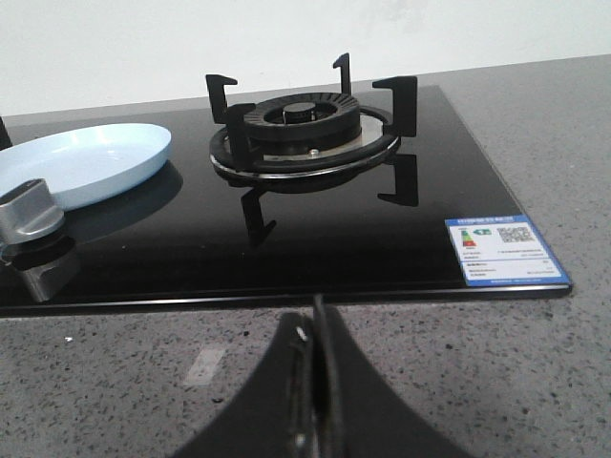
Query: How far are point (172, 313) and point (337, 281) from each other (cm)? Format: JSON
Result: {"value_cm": 8.8}
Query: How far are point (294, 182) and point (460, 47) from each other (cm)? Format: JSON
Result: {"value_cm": 43.0}
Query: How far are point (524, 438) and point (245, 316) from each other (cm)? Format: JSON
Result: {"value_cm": 13.1}
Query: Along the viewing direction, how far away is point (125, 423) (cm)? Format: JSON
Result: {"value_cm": 18.8}
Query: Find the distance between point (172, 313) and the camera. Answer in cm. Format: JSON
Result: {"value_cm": 24.6}
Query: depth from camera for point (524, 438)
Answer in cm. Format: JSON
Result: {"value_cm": 16.2}
